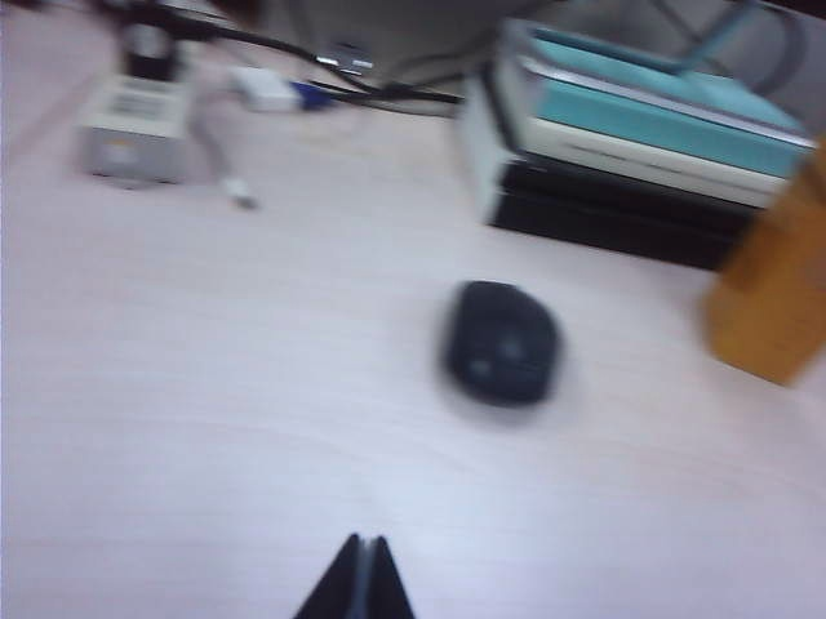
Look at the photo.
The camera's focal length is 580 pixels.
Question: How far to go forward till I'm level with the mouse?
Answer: Approx. 18.5 cm

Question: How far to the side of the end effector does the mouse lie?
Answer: 4.7 cm to the right

